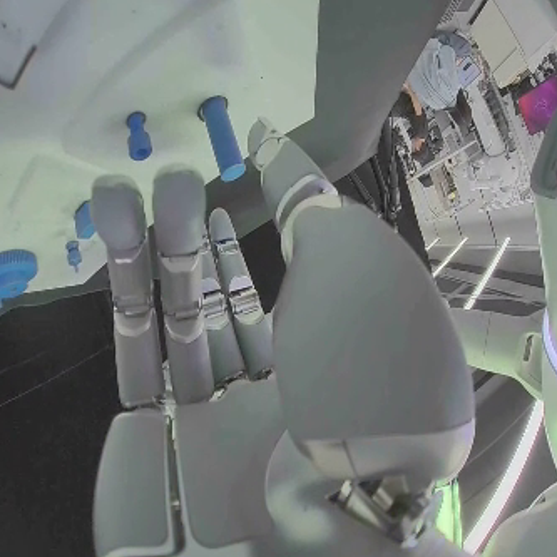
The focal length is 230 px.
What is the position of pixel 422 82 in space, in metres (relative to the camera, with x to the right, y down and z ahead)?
(1.228, -1.306, 1.383)

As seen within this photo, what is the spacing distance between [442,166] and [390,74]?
3886 millimetres

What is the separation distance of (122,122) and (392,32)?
0.216 m

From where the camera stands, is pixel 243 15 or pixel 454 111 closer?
pixel 243 15

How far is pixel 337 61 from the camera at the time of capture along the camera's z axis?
0.481 feet

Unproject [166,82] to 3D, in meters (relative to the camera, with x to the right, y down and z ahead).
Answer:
(-0.062, -0.082, 0.094)

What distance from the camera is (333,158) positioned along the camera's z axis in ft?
1.324

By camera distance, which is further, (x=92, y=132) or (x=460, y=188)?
(x=460, y=188)

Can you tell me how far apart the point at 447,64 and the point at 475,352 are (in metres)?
2.014

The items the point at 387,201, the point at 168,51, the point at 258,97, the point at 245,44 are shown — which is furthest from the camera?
the point at 387,201

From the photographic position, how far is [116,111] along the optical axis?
0.090m

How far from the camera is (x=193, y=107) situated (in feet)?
0.403

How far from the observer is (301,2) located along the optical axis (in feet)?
0.281

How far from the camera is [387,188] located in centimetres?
62.4

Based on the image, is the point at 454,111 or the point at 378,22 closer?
the point at 378,22

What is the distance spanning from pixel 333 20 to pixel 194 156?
0.137 metres

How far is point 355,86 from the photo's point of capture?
0.195 metres

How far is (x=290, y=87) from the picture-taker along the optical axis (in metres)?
0.155

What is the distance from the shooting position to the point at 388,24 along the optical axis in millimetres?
122

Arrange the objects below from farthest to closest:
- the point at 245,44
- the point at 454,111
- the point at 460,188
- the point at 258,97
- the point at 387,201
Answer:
the point at 460,188, the point at 454,111, the point at 387,201, the point at 258,97, the point at 245,44

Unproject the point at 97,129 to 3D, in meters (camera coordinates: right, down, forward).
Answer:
(-0.103, -0.063, 0.092)

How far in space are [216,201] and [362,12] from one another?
10.00 inches
